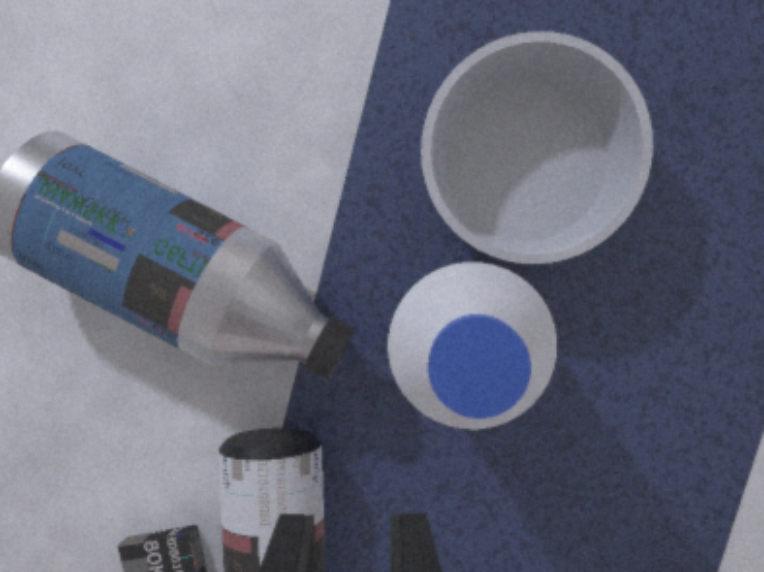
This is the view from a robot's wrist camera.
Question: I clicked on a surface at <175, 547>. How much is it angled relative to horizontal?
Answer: 1 deg

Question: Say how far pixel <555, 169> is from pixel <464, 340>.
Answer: 7.8 inches

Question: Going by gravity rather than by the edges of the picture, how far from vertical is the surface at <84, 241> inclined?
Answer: 86 deg

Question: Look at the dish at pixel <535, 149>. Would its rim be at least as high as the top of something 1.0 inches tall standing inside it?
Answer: yes

